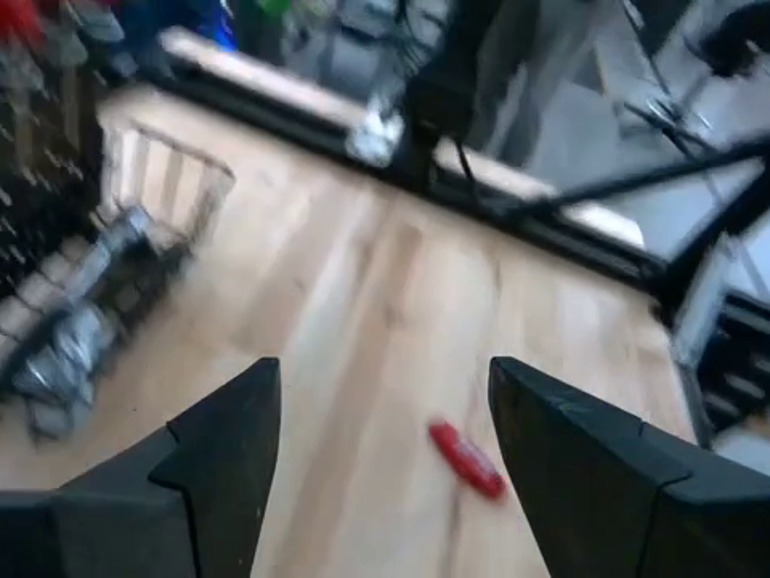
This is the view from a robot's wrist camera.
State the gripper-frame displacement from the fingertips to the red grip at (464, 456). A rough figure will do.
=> Right 8 centimeters; down 20 centimeters; forward 24 centimeters.
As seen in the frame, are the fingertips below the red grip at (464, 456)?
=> No.
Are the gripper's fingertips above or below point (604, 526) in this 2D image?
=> Above.
